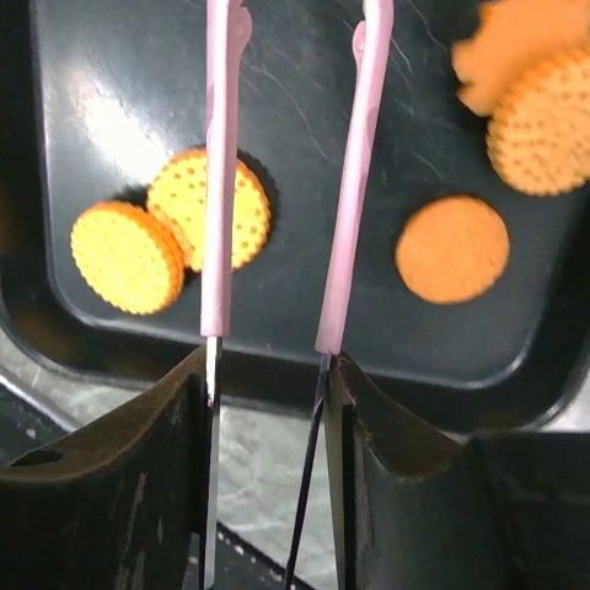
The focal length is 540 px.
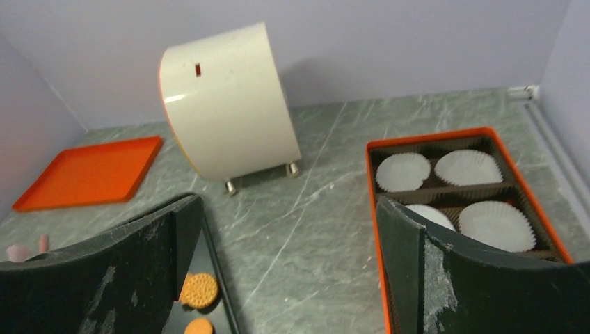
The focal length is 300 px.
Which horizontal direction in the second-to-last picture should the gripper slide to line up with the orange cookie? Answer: right
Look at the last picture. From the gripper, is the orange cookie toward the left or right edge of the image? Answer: left
